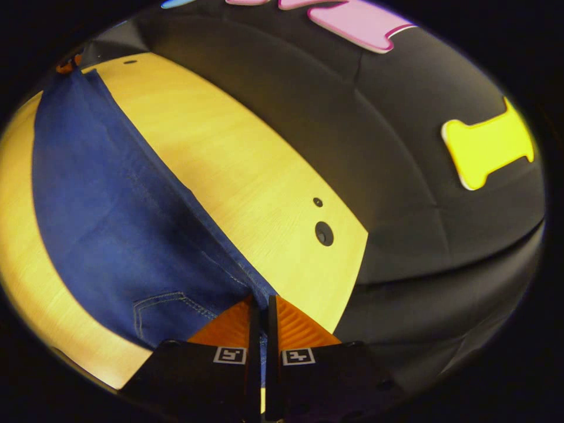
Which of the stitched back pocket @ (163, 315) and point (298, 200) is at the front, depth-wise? the stitched back pocket @ (163, 315)
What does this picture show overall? A wide-angle gripper view shows blue denim clothing lying on a pale wooden surface, with black fabric and colourful pink and yellow shapes behind it.
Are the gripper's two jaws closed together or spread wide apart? The gripper's jaws are close together, nearly or fully closed.
